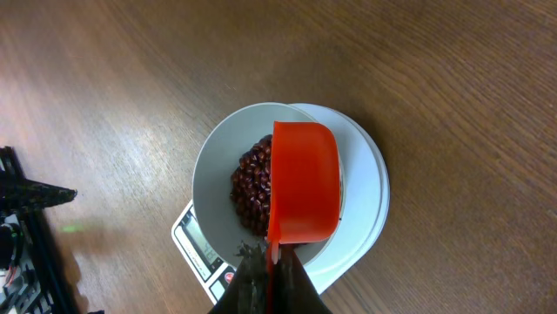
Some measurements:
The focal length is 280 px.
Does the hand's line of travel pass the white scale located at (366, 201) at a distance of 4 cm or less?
no
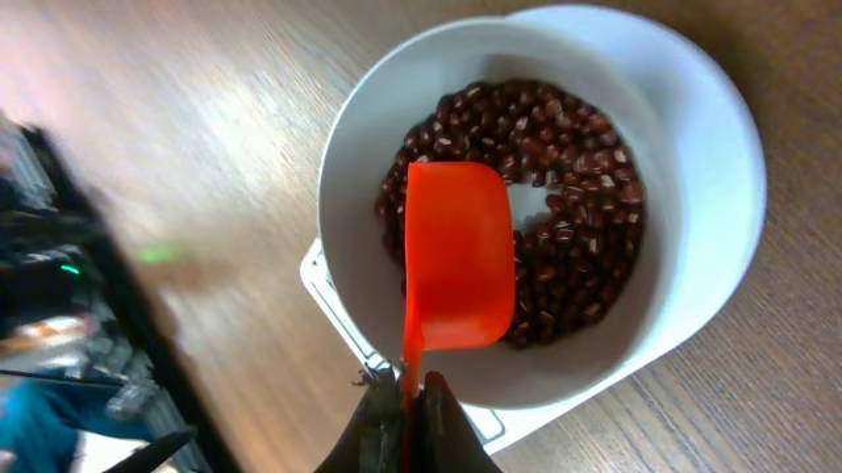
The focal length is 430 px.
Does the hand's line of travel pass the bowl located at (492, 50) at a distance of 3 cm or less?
no
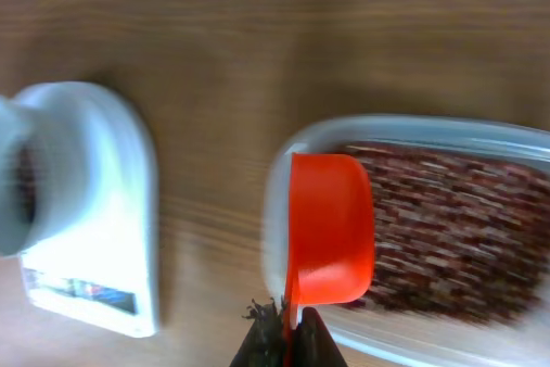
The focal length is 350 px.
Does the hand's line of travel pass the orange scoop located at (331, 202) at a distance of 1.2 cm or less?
no
